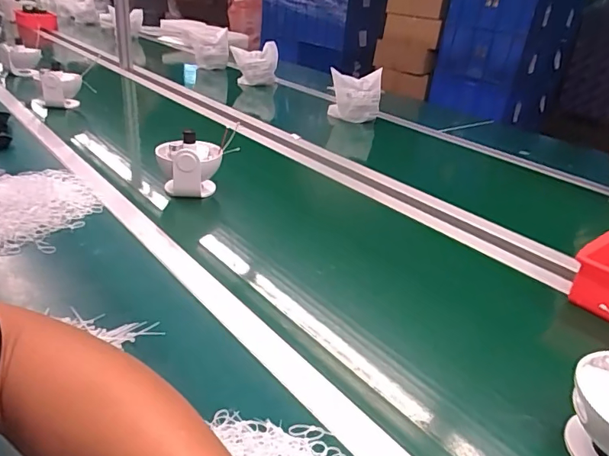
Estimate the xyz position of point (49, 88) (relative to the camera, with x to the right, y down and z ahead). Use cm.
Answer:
(-65.9, -36.0, 120.2)

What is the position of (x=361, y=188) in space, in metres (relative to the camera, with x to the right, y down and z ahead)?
(0.118, -0.082, 0.969)

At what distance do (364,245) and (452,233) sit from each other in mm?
158

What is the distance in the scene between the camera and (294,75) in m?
2.27

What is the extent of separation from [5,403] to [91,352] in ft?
0.18

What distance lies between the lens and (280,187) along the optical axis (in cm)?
91.9

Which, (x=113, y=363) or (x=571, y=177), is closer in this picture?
(x=113, y=363)

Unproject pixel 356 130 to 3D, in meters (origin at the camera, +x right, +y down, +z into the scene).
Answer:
(0.156, -0.292, 1.388)

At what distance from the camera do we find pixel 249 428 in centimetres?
41.5

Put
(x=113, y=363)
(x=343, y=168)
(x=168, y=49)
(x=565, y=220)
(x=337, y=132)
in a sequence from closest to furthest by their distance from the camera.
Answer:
(x=113, y=363) → (x=343, y=168) → (x=565, y=220) → (x=337, y=132) → (x=168, y=49)

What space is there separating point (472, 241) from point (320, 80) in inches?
62.47

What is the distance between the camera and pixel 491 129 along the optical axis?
4.900 ft

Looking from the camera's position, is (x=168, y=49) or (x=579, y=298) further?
(x=168, y=49)

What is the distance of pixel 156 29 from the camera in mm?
2399

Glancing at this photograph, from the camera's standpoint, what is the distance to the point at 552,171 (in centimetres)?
116.1

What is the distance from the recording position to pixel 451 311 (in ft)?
2.40

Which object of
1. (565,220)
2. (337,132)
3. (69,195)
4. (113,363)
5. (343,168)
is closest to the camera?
(113,363)

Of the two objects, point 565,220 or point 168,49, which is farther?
point 168,49

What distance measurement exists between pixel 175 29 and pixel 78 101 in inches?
48.01

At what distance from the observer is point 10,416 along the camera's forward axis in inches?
11.25

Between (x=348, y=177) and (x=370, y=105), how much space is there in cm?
41.2

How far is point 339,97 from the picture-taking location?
1.37m

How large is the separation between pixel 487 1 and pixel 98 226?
2.44m
